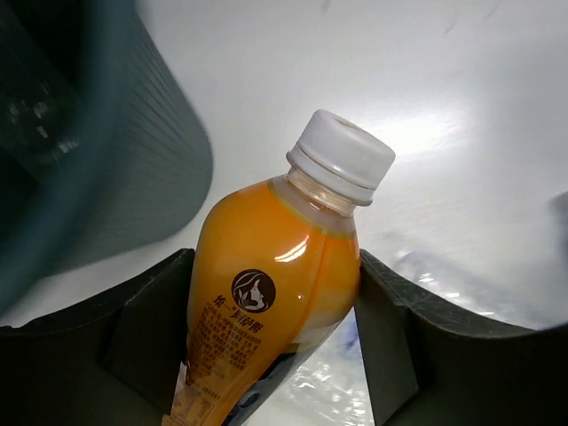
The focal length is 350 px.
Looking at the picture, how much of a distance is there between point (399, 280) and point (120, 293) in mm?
81

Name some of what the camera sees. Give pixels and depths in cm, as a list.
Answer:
- orange bottle [271, 275]: 10.0 cm

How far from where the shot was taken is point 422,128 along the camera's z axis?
0.35 m

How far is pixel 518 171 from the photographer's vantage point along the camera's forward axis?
351 millimetres

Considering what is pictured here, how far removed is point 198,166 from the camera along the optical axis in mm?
287

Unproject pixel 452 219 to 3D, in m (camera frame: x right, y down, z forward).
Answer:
(0.168, 0.002, 0.350)

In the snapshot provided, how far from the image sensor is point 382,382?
97 millimetres

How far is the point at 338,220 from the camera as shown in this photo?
11.0 centimetres

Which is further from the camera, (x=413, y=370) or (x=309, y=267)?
(x=309, y=267)

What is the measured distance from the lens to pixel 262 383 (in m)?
0.12

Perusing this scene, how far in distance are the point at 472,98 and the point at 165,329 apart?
36.9 centimetres

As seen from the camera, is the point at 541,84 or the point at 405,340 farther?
the point at 541,84

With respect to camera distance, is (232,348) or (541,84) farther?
(541,84)

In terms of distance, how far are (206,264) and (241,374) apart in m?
0.04

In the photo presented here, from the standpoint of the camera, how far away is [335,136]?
10.2 cm

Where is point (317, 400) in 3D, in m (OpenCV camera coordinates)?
(0.031, 0.183, 0.345)

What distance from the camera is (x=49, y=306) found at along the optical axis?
0.35 m

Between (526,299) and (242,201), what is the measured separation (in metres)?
0.36
